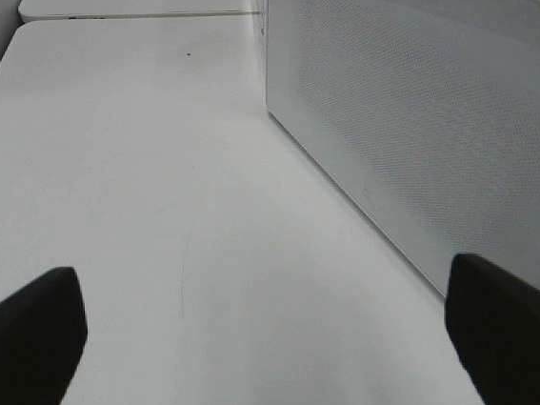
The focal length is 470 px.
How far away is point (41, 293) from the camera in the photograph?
0.334 feet

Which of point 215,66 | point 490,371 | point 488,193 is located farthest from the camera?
point 215,66

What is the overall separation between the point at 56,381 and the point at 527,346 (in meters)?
0.099

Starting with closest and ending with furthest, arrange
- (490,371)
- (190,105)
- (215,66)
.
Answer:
(490,371)
(190,105)
(215,66)

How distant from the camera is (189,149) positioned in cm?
50.9

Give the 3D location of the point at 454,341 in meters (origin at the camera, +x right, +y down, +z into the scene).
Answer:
(0.047, 0.035, 0.121)

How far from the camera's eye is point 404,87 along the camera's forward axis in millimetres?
329

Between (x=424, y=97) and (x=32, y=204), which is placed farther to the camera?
(x=32, y=204)

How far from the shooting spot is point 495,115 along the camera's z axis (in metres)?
0.272

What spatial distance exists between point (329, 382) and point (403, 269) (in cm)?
12.0

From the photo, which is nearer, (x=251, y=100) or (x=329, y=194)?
(x=329, y=194)

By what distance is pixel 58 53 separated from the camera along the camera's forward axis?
62.7 cm

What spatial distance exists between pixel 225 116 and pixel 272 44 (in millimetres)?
108

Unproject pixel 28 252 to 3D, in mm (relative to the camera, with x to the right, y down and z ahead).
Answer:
(-216, 44, 422)

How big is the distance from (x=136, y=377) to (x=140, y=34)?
0.484 metres

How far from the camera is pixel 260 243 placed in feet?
1.406

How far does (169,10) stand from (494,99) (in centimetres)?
56.2

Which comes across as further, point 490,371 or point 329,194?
point 329,194

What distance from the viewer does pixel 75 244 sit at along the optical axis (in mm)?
428

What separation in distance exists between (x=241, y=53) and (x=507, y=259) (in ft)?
1.447

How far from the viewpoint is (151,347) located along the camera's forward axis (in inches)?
14.42

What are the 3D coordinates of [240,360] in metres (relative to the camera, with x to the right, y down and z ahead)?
(-0.022, 0.119, 0.359)

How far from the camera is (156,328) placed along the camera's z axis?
37.6cm
